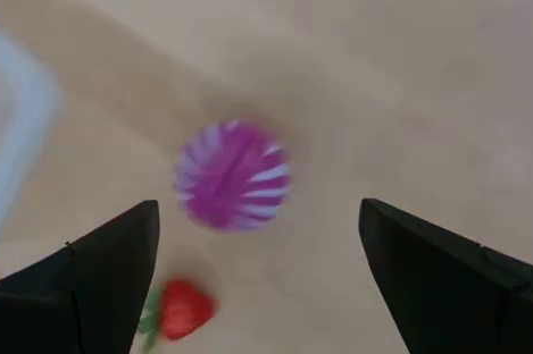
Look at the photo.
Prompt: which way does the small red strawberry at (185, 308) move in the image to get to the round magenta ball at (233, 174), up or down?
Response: up

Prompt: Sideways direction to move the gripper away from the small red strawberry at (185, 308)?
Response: right

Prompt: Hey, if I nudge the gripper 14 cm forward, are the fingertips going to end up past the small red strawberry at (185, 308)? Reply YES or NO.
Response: YES.

